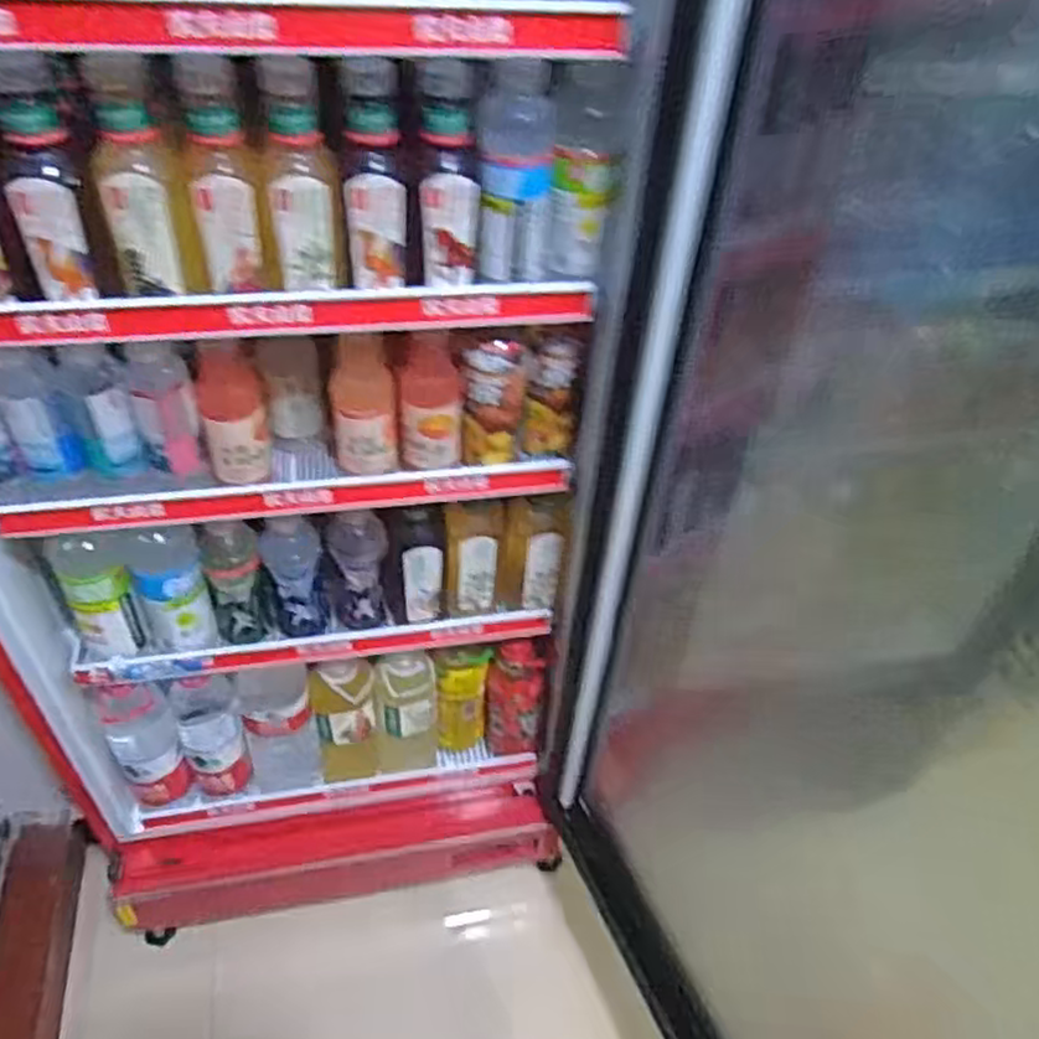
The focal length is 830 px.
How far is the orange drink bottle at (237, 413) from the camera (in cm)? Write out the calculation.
Opposite edges: (220, 339), (244, 485)
Real size: about 15.2 cm
Size in pixels = sqrt((244 - 220)^2 + (485 - 339)^2) = 148 px
Distance from the camera = focal length * real size / size in pixels = 830 * 15.2 / 148 = 85.2 cm
